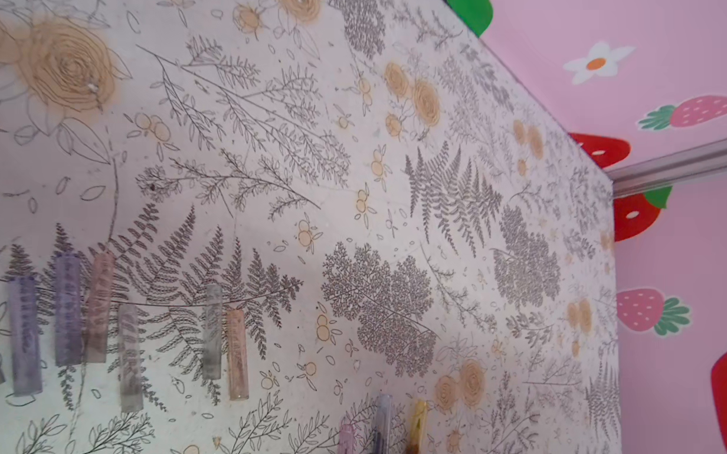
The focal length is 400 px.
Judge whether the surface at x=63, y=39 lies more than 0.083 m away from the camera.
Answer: yep
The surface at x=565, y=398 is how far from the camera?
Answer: Its depth is about 0.487 m.
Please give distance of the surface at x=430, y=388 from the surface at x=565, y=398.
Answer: Close to 0.248 m.
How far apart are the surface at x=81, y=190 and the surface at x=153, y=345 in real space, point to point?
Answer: ~0.077 m
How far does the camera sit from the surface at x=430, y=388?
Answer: Roughly 0.320 m.
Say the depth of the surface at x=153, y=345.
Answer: I'd estimate 0.175 m.
